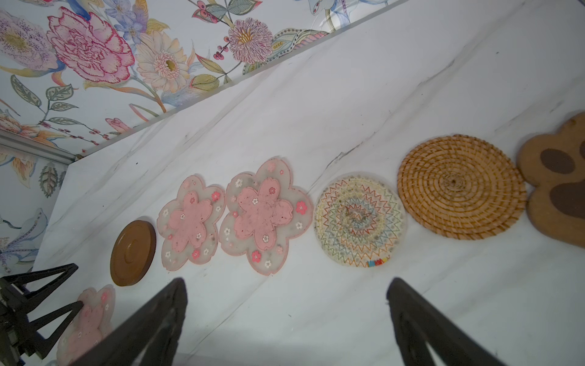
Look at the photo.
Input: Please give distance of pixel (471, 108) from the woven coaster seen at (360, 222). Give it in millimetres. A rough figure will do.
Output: ~179 millimetres
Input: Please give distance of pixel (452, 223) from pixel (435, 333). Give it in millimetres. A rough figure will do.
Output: ~188 millimetres
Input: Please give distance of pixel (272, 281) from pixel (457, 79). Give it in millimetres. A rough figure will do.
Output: ~335 millimetres
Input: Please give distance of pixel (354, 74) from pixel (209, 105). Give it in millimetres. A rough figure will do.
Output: ~299 millimetres
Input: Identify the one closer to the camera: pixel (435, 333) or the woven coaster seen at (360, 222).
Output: Pixel (435, 333)
